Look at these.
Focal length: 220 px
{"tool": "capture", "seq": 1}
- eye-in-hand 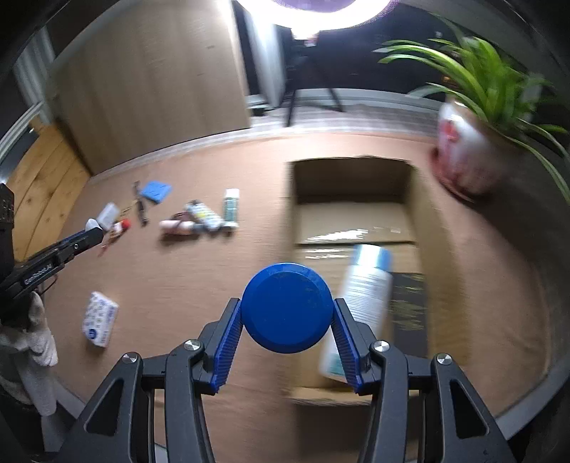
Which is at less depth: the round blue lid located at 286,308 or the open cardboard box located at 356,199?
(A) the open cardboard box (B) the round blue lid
B
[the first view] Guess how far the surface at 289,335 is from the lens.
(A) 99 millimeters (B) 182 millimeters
A
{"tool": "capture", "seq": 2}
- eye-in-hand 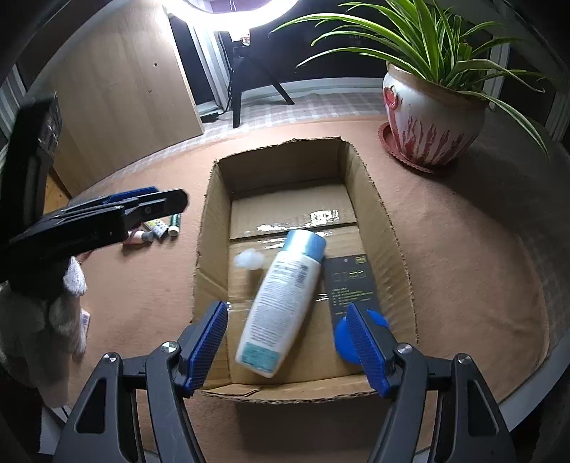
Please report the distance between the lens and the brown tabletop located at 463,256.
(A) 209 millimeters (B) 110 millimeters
A
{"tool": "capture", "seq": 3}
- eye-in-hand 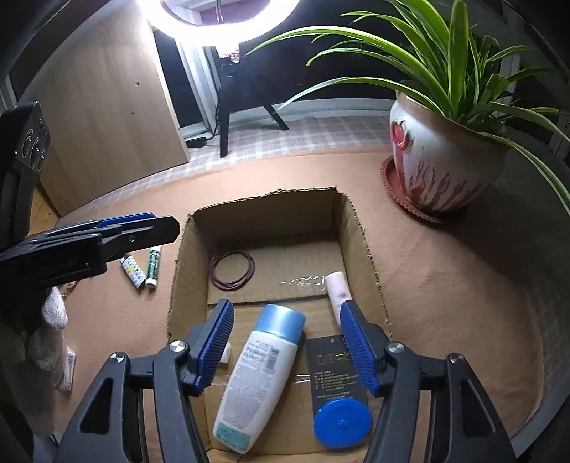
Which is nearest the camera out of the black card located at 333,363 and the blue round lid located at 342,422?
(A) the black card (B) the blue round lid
B
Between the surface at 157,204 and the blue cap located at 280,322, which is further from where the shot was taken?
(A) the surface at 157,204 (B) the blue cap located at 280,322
A
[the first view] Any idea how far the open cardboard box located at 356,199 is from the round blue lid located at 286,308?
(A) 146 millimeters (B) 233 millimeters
B
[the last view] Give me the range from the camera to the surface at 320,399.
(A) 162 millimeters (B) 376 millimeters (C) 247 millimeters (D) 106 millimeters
A
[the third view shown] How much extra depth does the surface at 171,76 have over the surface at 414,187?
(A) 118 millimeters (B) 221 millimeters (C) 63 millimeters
A
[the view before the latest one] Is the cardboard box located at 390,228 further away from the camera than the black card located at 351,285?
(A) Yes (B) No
B
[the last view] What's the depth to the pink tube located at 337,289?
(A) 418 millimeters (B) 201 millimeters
B
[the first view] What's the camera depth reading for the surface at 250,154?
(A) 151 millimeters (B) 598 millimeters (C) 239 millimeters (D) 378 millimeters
D
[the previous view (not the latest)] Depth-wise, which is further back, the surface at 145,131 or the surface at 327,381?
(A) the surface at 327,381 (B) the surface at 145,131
B
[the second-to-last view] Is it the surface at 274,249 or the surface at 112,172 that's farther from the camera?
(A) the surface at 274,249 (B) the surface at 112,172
B
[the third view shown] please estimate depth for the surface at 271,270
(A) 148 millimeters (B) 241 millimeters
B
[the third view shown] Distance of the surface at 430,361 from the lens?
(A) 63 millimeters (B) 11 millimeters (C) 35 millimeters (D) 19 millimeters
A
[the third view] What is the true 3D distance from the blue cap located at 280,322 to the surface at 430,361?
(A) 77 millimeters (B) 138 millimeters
B
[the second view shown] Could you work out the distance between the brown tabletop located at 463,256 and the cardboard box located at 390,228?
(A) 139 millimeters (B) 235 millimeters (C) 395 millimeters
A
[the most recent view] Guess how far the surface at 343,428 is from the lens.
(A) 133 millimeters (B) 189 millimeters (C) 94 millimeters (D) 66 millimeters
A
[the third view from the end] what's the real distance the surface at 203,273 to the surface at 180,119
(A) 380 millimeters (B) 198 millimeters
A
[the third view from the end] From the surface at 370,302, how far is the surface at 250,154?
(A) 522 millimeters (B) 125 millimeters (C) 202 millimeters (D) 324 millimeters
D
